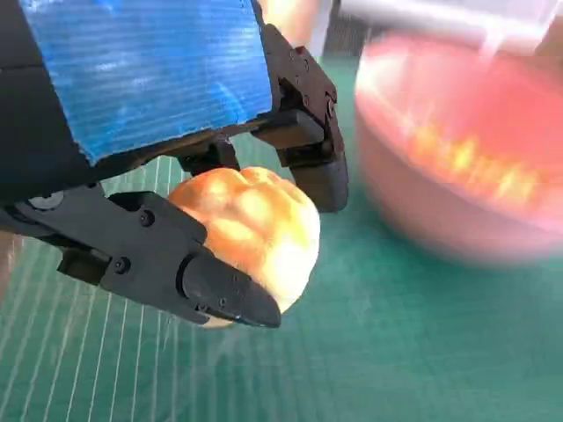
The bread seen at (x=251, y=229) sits 112 mm from the camera.
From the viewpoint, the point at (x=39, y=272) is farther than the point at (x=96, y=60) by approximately 148 mm.
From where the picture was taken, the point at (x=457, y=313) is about 224 mm away.
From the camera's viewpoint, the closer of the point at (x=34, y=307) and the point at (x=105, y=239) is the point at (x=105, y=239).
